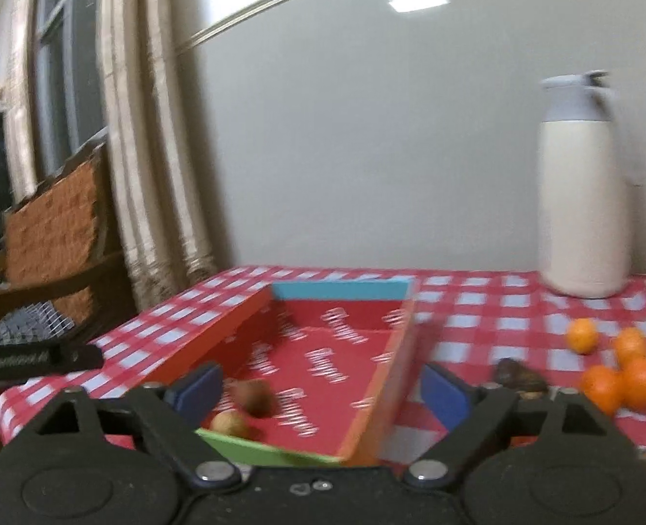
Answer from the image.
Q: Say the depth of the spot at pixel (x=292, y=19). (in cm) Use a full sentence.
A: Along the camera's viewing axis, the spot at pixel (x=292, y=19) is 57.7 cm out.
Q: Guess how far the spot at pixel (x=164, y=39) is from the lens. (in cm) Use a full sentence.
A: The camera sees the spot at pixel (x=164, y=39) at a depth of 65.0 cm.
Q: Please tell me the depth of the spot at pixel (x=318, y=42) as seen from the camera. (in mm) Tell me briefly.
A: The spot at pixel (x=318, y=42) sits 569 mm from the camera.
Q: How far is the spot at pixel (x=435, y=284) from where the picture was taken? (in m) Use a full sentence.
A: From where the picture was taken, the spot at pixel (x=435, y=284) is about 0.487 m away.
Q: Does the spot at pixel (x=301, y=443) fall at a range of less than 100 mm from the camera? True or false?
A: False
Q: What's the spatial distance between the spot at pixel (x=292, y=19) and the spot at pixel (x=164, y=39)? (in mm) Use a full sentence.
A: The distance of the spot at pixel (x=292, y=19) from the spot at pixel (x=164, y=39) is about 310 mm.
